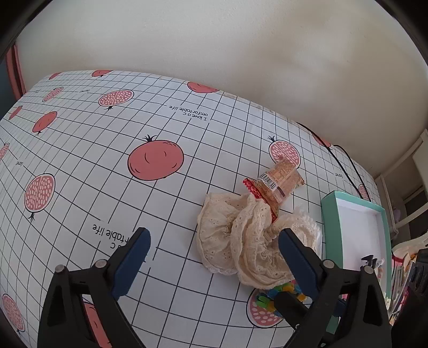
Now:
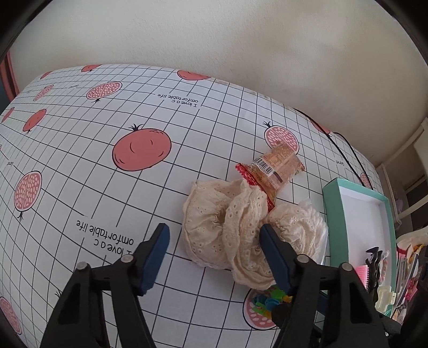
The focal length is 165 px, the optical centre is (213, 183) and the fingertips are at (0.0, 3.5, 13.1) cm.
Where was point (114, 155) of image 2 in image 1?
[130, 164]
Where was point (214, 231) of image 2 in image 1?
[224, 240]
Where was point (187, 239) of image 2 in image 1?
[200, 247]
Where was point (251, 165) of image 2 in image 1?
[257, 180]
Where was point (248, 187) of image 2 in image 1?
[254, 200]
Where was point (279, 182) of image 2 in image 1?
[282, 196]
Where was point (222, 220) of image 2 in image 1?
[230, 230]
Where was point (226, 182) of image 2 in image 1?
[235, 195]
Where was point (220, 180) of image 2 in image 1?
[230, 193]
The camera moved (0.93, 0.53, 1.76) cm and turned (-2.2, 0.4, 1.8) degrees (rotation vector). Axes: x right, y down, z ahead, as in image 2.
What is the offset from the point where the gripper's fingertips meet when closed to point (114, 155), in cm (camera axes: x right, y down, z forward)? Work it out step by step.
Same point in image 1: (130, 164)
Lens distortion: too large to triangulate
Depth ~ 15.9 cm
Right of the camera ~ -11.0 cm
Down from the camera ~ -3.2 cm
From the fingertips = (right, down, depth) - fingertips = (-11.0, -3.2, 15.9) - (0.0, 3.5, 13.1) = (-11.0, -6.7, 2.8) cm
Is that point where the fingertips would close? no
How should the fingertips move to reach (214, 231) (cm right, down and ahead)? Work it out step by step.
Same point in image 1: (224, 240)
Lens distortion: too large to triangulate
Depth ~ 11.9 cm
Right of the camera = (x - centre x) * depth / focal length = (214 - 213) * 11.9 / 165 = 0.1 cm
Down from the camera = (y - centre y) * depth / focal length = (231 - 183) * 11.9 / 165 = 3.5 cm
From the fingertips = (right, down, depth) - fingertips = (0.1, 3.5, 11.9) - (0.0, 3.5, 13.1) = (0.1, 0.0, -1.2) cm
Is that point where the fingertips would close? yes
